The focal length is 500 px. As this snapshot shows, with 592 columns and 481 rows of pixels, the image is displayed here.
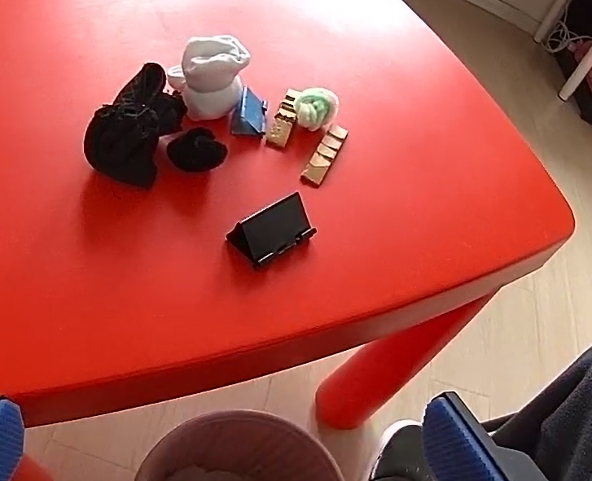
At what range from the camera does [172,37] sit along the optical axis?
1.118 feet

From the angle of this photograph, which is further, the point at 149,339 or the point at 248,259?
the point at 248,259

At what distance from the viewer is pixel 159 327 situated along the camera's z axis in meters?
0.212

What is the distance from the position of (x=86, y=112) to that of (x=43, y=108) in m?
0.027

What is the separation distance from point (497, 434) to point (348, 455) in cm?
35.5

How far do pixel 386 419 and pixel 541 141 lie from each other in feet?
3.613

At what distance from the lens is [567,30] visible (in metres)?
1.816

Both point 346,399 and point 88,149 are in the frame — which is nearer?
point 88,149

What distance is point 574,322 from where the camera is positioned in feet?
3.297

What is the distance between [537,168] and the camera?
1.270ft

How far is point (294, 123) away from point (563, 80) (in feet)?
6.434

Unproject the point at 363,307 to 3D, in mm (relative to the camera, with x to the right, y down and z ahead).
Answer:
(35, 33, 252)

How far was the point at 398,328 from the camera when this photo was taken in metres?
0.288

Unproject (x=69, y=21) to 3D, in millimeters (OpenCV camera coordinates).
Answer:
(-164, -168, 324)

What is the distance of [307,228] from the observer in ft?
0.854

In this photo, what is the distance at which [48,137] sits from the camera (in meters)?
0.254

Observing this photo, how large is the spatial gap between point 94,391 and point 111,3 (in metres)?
0.307

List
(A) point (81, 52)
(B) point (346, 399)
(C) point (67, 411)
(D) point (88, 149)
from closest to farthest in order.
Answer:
(C) point (67, 411)
(D) point (88, 149)
(A) point (81, 52)
(B) point (346, 399)

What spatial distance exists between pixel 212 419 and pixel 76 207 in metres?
0.302

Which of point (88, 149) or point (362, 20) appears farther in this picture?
point (362, 20)

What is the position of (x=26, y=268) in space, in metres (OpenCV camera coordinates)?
(-0.123, 0.012, 0.207)

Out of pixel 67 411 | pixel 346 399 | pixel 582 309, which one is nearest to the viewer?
pixel 67 411

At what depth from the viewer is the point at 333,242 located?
0.270 m
